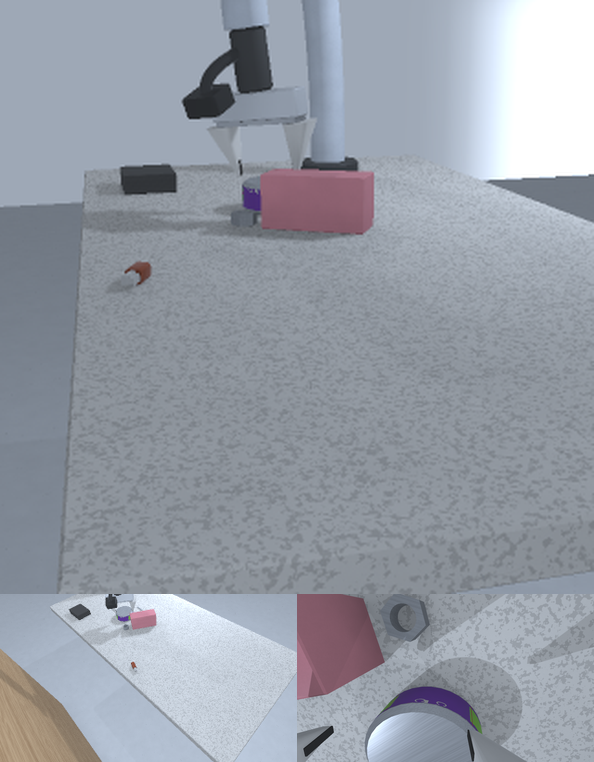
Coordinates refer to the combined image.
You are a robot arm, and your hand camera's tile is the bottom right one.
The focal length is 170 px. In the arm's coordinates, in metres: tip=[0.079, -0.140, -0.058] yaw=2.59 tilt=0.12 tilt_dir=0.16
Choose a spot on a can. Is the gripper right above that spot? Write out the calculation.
Can: pixel (422, 728)
Spot straight below the gripper: (407, 719)
Error right in the picture ≈ 0.010 m
Error up in the picture ≈ -0.005 m
Picture right, in the arm's axes = (cos(yaw), sin(yaw)) = (cos(2.59), sin(2.59)) = (-0.852, 0.524)
Picture up, in the arm's axes = (-sin(yaw), cos(yaw)) = (-0.524, -0.852)
Move = error right × picture right + error up × picture up = 0.010 × (-0.852, 0.524) + (-0.005) × (-0.524, -0.852) = (-0.006, 0.010) m
Target = tip + move = (0.079, -0.140) + (-0.006, 0.010) = (0.073, -0.130) m
Distance to move = √((-0.006)² + 0.010²) = 0.012 m
Lined up (within 0.02 m)? 0.012 < 0.02, so yes
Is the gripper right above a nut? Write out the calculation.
Nut: pixel (393, 620)
Spot straight below the gripper: (407, 719)
Error right in the picture ≈ -0.015 m
Error up in the picture ≈ 0.057 m
Picture right, in the arm's axes = (cos(yaw), sin(yaw)) = (cos(2.59), sin(2.59)) = (-0.852, 0.524)
Picture up, in the arm's axes = (-sin(yaw), cos(yaw)) = (-0.524, -0.852)
Move = error right × picture right + error up × picture up = -0.015 × (-0.852, 0.524) + 0.057 × (-0.524, -0.852) = (-0.017, -0.056) m
Target = tip + move = (0.079, -0.140) + (-0.017, -0.056) = (0.062, -0.196) m
Distance to move = √((-0.017)² + (-0.056)²) = 0.059 m
Lined up (within 0.02 m)? 0.059 ≥ 0.02, so no
